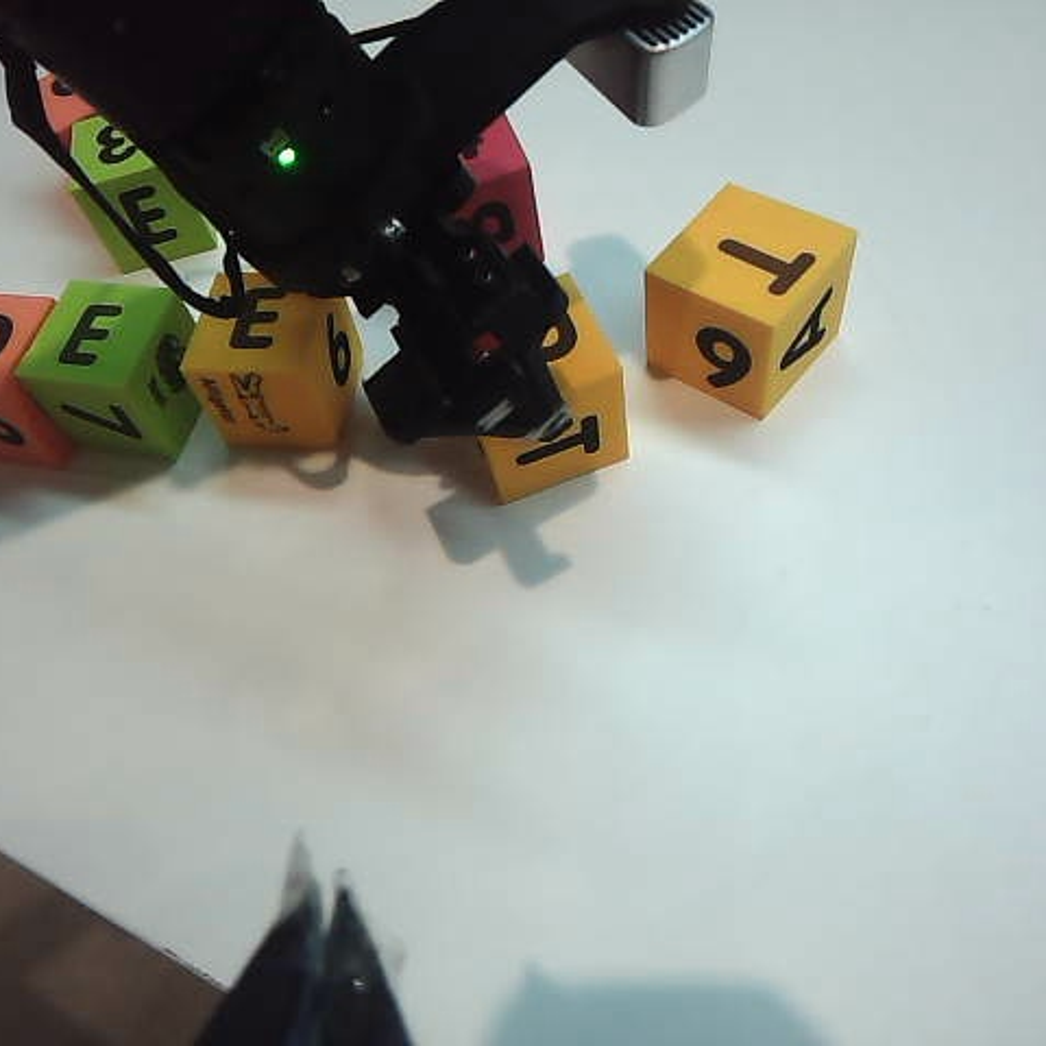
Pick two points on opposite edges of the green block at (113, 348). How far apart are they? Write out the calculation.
Actual size ≈ 6.8 cm
Endpoints: (99, 448), (123, 284)
Size in pixels = √((123 - 99)² + (448 - 284)²) = 166 px
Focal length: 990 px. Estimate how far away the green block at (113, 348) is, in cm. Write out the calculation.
Depth = focal length × actual size / size in pixels = 990 × 6.8 / 166 = 40.6 cm
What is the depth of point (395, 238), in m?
0.257
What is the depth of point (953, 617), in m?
0.307
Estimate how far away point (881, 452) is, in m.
0.343
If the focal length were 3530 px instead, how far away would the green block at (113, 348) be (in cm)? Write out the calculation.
Depth = focal length × actual size / size in pixels = 3530 × 6.8 / 166 = 144.6 cm
